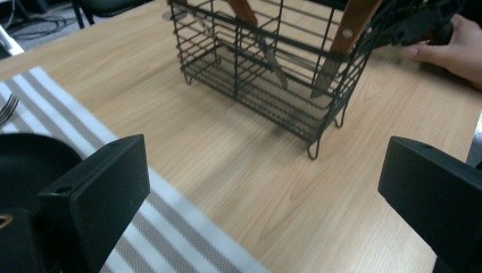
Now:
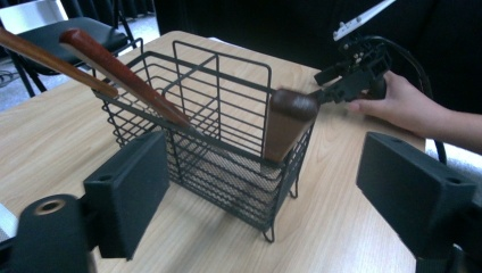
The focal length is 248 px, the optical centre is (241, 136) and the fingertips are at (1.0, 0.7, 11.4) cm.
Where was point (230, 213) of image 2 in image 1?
[280, 127]
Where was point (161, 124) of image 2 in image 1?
[231, 25]
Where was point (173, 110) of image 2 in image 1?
[247, 6]
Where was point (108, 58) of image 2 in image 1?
out of view
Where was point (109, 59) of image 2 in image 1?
out of view
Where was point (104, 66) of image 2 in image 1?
out of view
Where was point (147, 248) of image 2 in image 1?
[200, 150]
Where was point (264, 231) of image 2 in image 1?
[308, 149]
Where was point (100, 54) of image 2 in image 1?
out of view
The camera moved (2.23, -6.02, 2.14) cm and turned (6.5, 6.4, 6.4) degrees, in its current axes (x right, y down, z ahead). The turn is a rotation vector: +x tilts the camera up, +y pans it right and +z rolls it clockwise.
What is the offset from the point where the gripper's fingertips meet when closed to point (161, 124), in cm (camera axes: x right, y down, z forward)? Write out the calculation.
Same point in image 1: (231, 25)
Lens distortion: small
Without the rotation = (231, 25) rotated by (-6.5, -6.4, -6.4) degrees = (194, 59)
Disparity in y = 59 - 124 = -65 px
Pixels from centre = 59 - 136 = -77 px
Depth = (focal length * move down - pixels from centre * move ahead) / disparity = (248 * (-6.02) - (-77) * 2.14) / (-65) = (-1492.96 - (-164.78)) / (-65) = -1328.18 / (-65) = 20.4 cm
Right of the camera = (x - centre x) * depth / focal length = (161 - 241) * 20.4 / 248 = -6.6 cm
Down from the camera = (y - centre y) * depth / focal length = (124 - 136) * 20.4 / 248 = -1.0 cm
From the fingertips = (right, down, depth) - fingertips = (-6.6, -1.0, 20.4) - (1.0, 0.7, 11.4) = (-7.6, -1.7, 9.0) cm
Is that point where the fingertips would close? no
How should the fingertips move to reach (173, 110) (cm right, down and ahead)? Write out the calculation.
Same point in image 1: (247, 6)
Lens distortion: small
Without the rotation = (247, 6) rotated by (-6.5, -6.4, -6.4) degrees = (207, 41)
Disparity in y = 41 - 110 = -69 px
Pixels from centre = 41 - 136 = -95 px
Depth = (focal length * move down - pixels from centre * move ahead) / disparity = (248 * (-6.02) - (-95) * 2.14) / (-69) = (-1492.96 - (-203.3)) / (-69) = -1289.66 / (-69) = 18.7 cm
Right of the camera = (x - centre x) * depth / focal length = (173 - 241) * 18.7 / 248 = -5.1 cm
Down from the camera = (y - centre y) * depth / focal length = (110 - 136) * 18.7 / 248 = -2.0 cm
From the fingertips = (right, down, depth) - fingertips = (-5.1, -2.0, 18.7) - (1.0, 0.7, 11.4) = (-6.1, -2.7, 7.3) cm
Is that point where the fingertips would close? no
